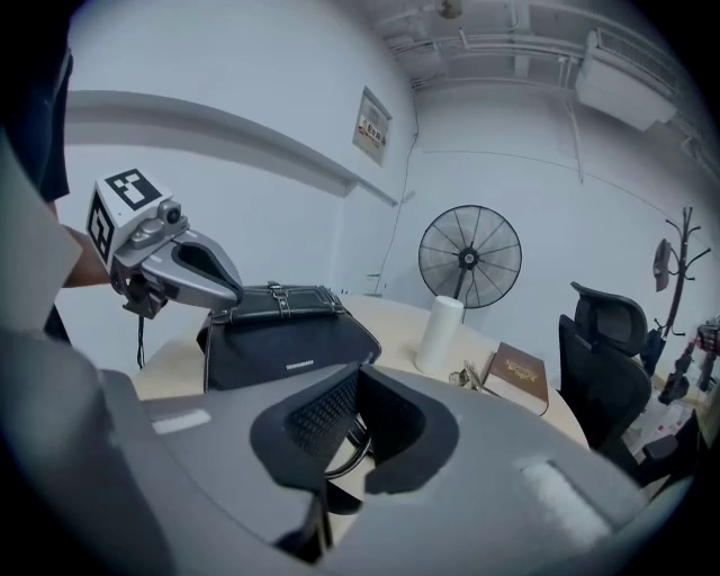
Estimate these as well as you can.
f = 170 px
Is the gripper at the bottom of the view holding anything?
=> It doesn't appear to be holding anything.
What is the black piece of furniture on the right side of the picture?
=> An office chair
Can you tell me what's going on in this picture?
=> A gripper's wide-angle camera looks over a table with a black bag, a white cylinder and a brown-covered book or box, with another gripper on the left and a fan and office chair beyond.
In this image, which is closer: the spot at pixel (248, 225) or the point at pixel (281, 338)?
=> point at pixel (281, 338)
Would you say the floor fan at pixel (469, 257) sits under 190 cm away from the camera?
=> yes
From where this photo was taken, how far away is the spot at pixel (483, 191)? (Unit: centimeters) Digits only.
=> 122.0
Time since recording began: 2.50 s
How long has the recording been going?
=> The recording has been going for 2.50 s.
how far away is the spot at pixel (227, 171) from the camera in this shot
(Unit: centimeters) Digits only.
=> 61.0
